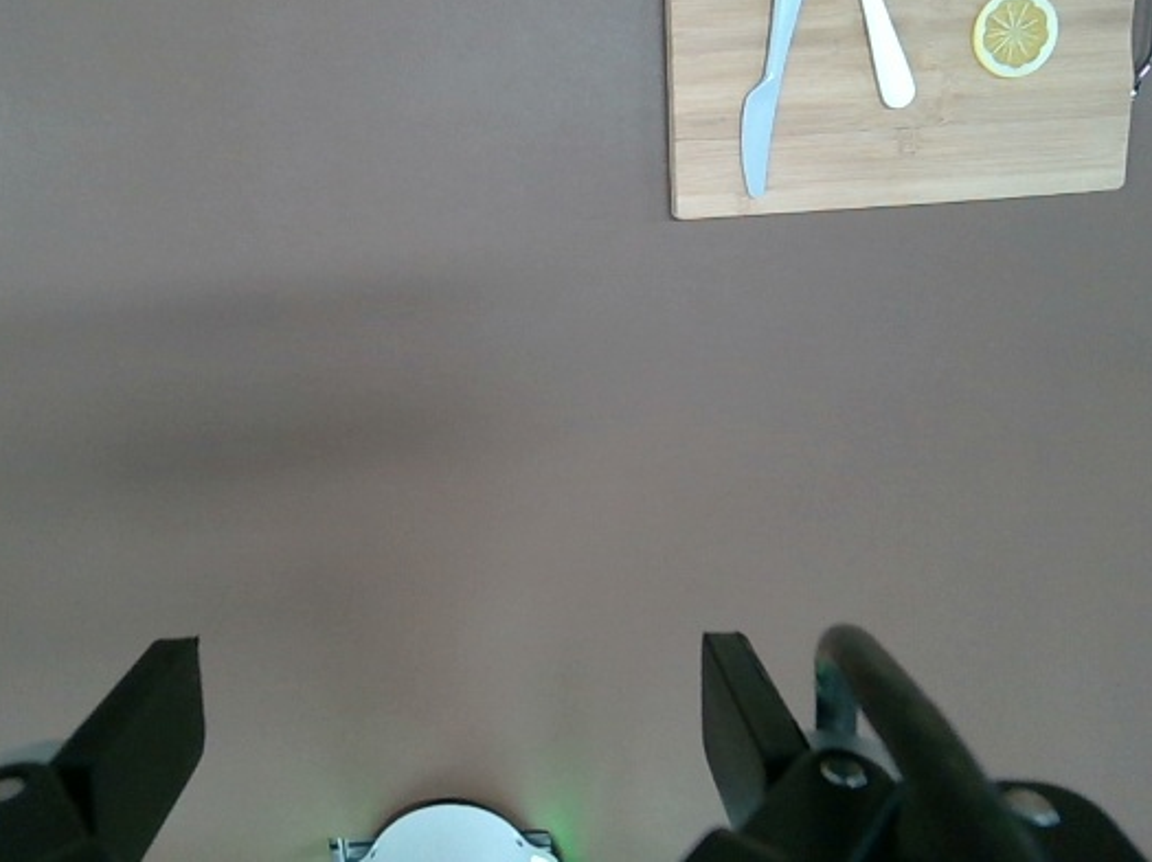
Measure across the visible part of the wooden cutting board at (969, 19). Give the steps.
Real size ≈ 33.4 cm
Endpoints: (669, 38), (1133, 10)
Apparent size = √((1133 - 669)² + (38 - 10)²) = 465 px
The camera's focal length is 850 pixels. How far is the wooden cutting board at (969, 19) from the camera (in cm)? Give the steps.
Distance from the camera = focal length × real size / apparent size = 850 × 33.4 / 465 = 61.1 cm
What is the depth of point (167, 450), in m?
0.644
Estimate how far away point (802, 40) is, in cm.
58.9
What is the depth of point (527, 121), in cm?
60.3
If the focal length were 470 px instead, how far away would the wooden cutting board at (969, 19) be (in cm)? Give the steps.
Distance from the camera = focal length × real size / apparent size = 470 × 33.4 / 465 = 33.8 cm
